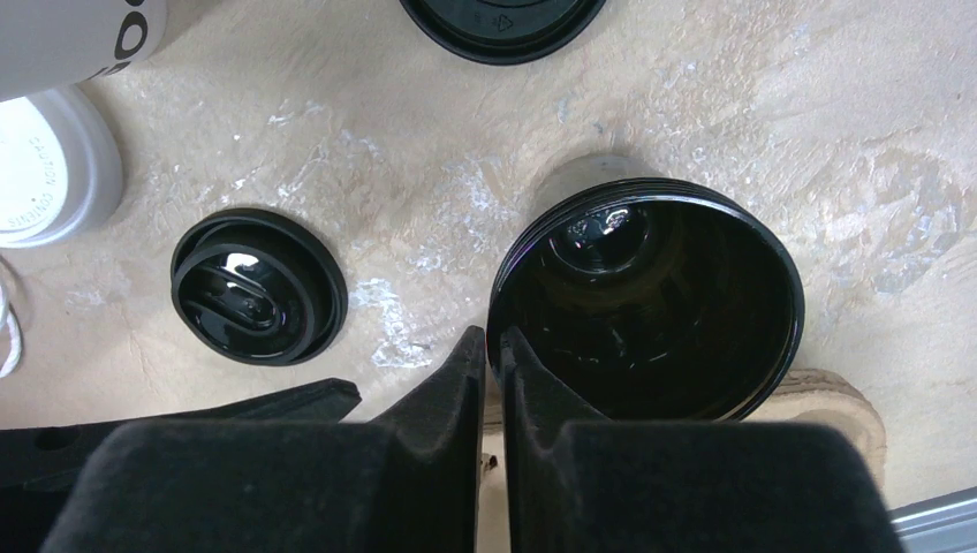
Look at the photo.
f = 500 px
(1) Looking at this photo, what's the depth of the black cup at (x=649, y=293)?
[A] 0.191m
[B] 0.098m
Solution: A
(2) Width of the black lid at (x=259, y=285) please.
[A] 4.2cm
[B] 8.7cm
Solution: B
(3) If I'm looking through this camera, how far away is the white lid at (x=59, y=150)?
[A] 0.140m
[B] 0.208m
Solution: B
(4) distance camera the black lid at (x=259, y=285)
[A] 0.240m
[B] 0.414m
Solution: A
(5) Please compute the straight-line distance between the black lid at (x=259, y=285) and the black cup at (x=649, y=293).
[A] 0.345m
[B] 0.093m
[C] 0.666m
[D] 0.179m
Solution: D
